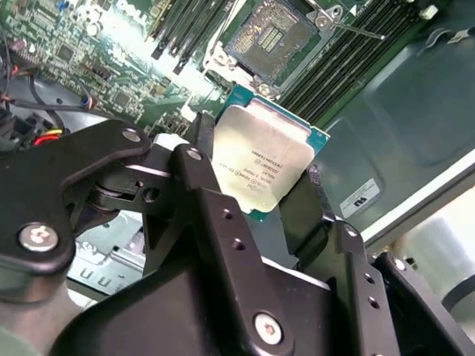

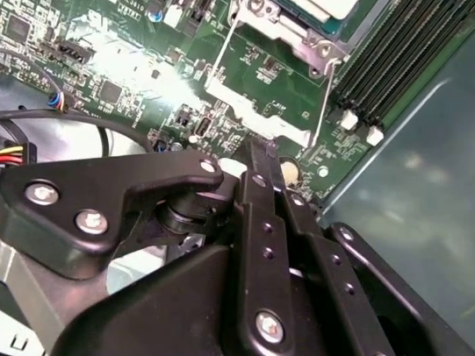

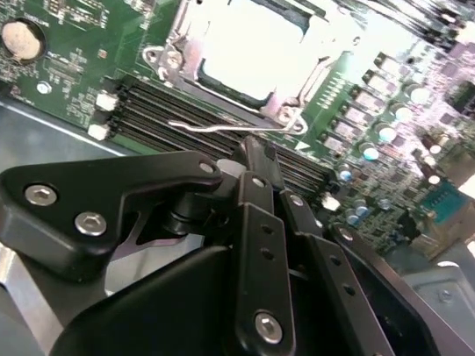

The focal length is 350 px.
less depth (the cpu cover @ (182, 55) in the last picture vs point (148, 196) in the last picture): point (148, 196) in the last picture
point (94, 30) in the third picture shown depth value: 0.184 m
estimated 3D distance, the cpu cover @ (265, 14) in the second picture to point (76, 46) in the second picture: 0.108 m
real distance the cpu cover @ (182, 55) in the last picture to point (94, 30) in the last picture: 0.050 m
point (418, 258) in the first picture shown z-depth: 0.387 m
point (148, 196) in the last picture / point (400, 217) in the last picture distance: 0.206 m
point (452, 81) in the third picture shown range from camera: 0.192 m
